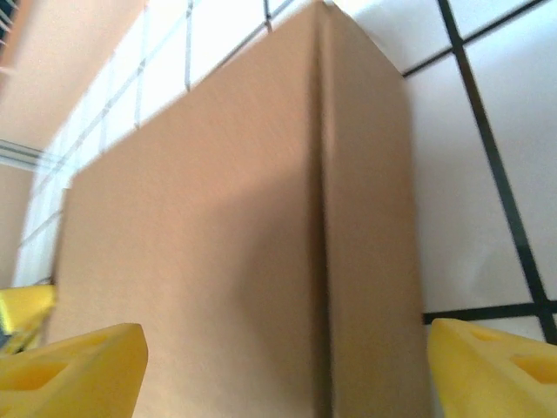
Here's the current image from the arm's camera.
Aligning the claw with the cardboard seen at x=242, y=226 in the gripper's own frame takes 1.5 cm left and 1.5 cm up.
The cardboard seen at x=242, y=226 sits 11.9 cm from the camera.
